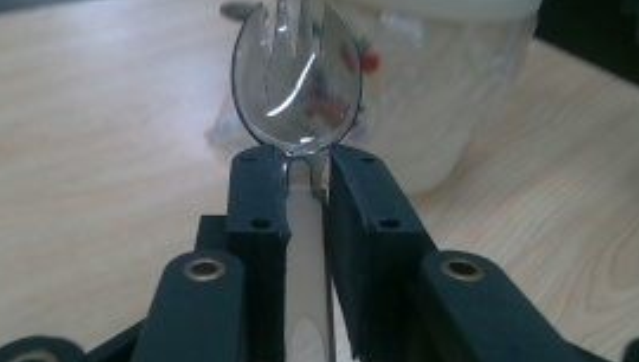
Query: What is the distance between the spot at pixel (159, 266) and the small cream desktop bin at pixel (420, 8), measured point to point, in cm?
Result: 18.1 cm
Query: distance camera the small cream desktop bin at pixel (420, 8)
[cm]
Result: 24.5 cm
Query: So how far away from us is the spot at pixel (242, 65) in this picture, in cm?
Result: 12.6 cm
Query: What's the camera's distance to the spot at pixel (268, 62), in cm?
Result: 12.7 cm
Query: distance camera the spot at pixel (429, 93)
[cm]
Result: 28.0 cm
